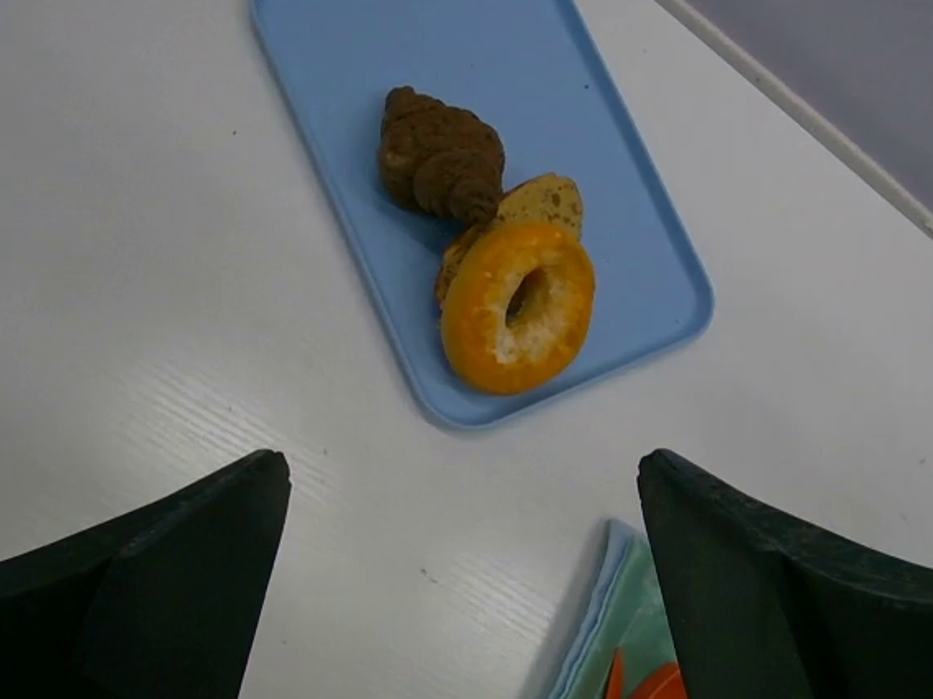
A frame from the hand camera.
Suppose a half-photo thumbnail must include the part of the blue tray at (x=632, y=238). Which half, left or right, should it show?
Answer:
Right
To slide the blue tray at (x=632, y=238) away from the centre of the photo, which side of it should I push, right or left?
Answer:
Left
